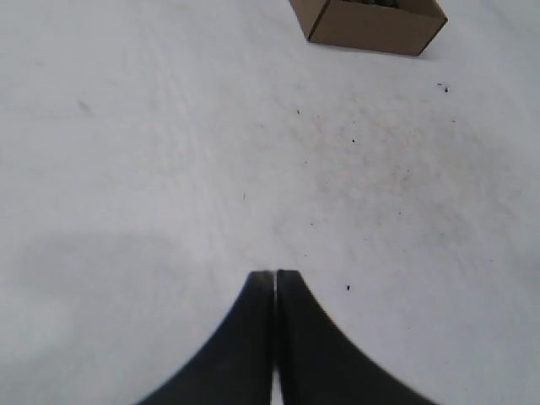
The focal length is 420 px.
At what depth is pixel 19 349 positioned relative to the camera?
193mm

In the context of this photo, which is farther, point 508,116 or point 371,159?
point 508,116

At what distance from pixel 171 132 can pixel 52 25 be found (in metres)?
0.119

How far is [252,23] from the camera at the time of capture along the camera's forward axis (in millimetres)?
395

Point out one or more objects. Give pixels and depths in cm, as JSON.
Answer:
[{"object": "box", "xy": [371, 24], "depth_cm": 41.3}]

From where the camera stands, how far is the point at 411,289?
0.292 metres

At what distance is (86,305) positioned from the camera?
213 millimetres

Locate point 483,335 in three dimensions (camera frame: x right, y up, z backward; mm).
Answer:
(148, -105, -294)

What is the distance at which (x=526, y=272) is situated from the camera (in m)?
0.344

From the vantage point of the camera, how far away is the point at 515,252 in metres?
0.353

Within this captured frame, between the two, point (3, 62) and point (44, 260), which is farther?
point (3, 62)

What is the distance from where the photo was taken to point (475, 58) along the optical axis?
1.708 ft

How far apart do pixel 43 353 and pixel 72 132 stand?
0.433 ft

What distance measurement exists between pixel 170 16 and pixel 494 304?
1.133ft

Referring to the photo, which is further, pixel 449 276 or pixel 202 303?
pixel 449 276

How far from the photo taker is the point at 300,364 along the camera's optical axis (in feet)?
0.238

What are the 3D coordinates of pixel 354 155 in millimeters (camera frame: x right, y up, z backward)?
(70, 24, -346)

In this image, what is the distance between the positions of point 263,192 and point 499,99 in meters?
0.349
